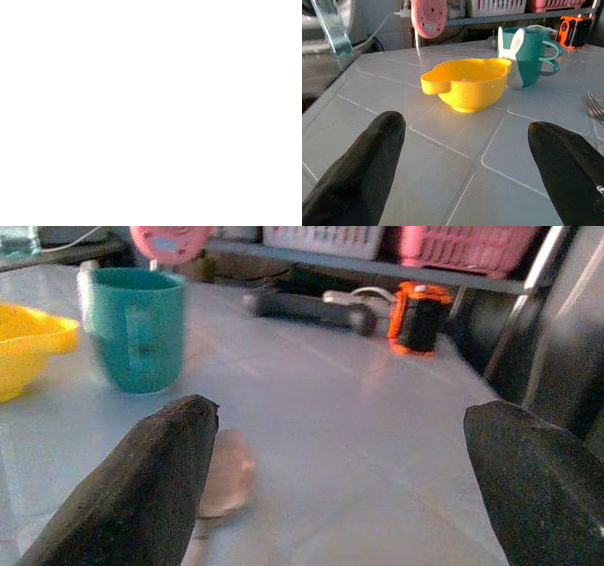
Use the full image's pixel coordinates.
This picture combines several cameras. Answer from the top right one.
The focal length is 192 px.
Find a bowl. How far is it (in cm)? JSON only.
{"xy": [466, 86], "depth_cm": 23.6}
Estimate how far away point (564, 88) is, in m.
0.335
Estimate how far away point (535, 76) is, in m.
0.325
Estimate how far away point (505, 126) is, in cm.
25.0
